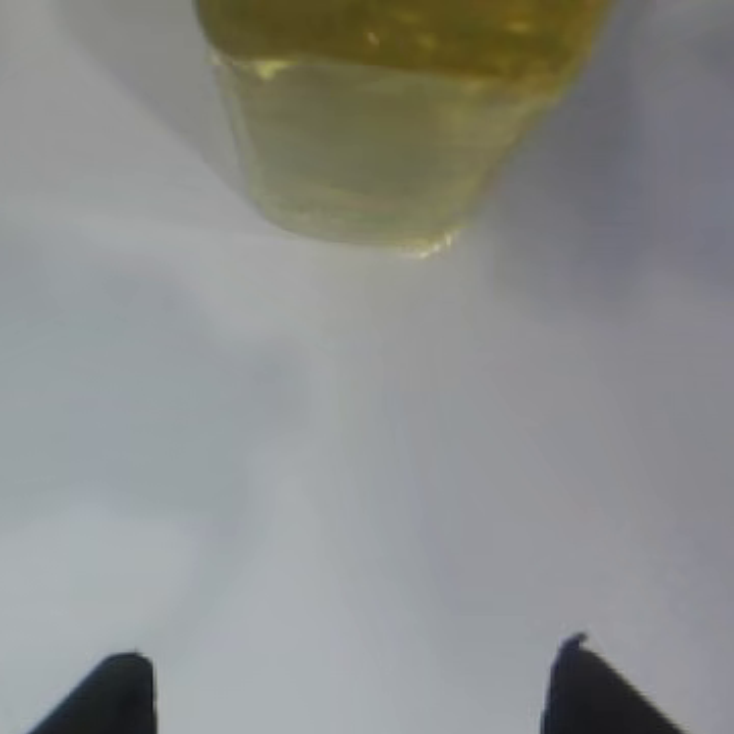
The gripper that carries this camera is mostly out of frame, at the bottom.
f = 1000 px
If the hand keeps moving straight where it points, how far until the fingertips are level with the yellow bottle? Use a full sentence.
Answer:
The approach depth from the fingertips to the yellow bottle is about 60 millimetres.
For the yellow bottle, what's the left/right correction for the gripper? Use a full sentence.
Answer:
In the left-right direction, the yellow bottle is displaced from the claw by 4 millimetres right.
